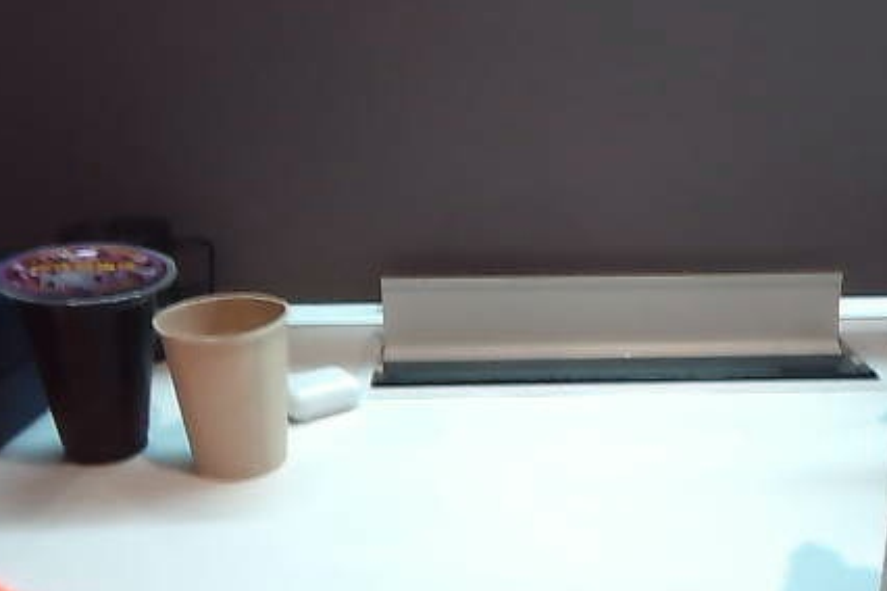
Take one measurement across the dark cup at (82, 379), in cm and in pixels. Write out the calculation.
True size ≈ 13.0 cm
Edge pixels: (82, 244), (82, 463)
Apparent size = 463 − 244 = 219 px
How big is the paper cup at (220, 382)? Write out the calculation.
True size ≈ 10.9 cm
Edge pixels: (220, 294), (220, 477)
Apparent size = 477 − 294 = 183 px
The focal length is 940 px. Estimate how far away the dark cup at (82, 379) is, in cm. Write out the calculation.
Depth = focal length × true size / apparent size = 940 × 13.0 / 219 = 55.8 cm
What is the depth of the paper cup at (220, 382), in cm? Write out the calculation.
Depth = focal length × true size / apparent size = 940 × 10.9 / 183 = 56.0 cm
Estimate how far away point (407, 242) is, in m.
0.770
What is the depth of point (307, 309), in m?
0.794
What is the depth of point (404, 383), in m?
0.689
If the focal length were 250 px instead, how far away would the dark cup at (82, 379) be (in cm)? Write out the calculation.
Depth = focal length × true size / apparent size = 250 × 13.0 / 219 = 14.8 cm
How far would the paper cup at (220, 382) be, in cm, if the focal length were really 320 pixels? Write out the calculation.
Depth = focal length × true size / apparent size = 320 × 10.9 / 183 = 19.1 cm
